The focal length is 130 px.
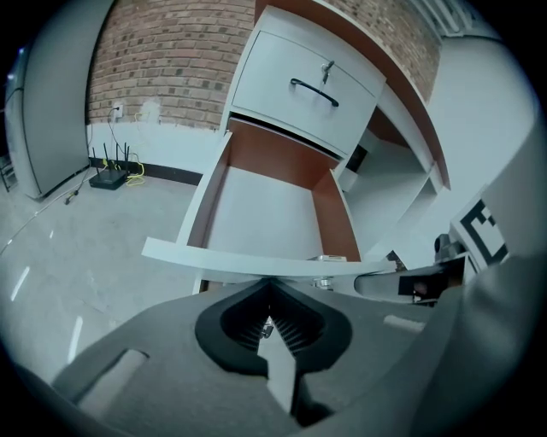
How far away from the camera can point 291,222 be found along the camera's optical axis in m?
0.309

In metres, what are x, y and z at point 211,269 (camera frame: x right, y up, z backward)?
(-0.048, -0.045, -0.097)

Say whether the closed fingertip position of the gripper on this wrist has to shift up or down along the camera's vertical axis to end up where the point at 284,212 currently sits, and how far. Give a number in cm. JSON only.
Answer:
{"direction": "up", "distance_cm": 5.9}

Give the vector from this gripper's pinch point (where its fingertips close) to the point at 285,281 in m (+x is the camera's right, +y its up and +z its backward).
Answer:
(0.006, -0.002, 0.010)

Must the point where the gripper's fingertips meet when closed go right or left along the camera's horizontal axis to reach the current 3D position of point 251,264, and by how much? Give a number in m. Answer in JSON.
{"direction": "left", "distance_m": 0.023}

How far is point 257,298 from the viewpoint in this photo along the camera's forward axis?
84mm

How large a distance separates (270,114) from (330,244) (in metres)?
0.315

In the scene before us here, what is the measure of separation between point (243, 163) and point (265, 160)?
58 mm

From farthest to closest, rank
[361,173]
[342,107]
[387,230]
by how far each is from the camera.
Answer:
1. [361,173]
2. [387,230]
3. [342,107]

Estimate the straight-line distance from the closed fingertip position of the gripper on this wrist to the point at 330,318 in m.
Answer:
0.066

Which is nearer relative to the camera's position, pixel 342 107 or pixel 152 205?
pixel 342 107

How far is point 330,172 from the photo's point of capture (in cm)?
32.0

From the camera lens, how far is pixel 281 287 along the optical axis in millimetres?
89

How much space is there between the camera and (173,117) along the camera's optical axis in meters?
0.541

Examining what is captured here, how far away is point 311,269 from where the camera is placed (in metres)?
0.123

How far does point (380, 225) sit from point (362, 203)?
0.194m

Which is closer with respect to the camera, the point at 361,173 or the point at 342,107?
the point at 342,107

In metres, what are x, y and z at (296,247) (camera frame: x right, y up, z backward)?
(0.061, -0.075, -0.282)

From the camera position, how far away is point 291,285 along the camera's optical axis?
0.297ft

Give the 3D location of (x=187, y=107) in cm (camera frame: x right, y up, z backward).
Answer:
(-45.9, 60.7, -52.8)

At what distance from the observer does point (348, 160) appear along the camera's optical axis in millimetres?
297

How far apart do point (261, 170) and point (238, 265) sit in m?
0.284

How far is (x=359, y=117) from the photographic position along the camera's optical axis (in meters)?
0.228

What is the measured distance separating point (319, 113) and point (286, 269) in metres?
0.307

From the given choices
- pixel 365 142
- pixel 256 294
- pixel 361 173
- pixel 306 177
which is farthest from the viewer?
pixel 361 173

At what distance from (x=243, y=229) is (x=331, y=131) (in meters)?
0.298

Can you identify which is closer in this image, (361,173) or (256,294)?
(256,294)
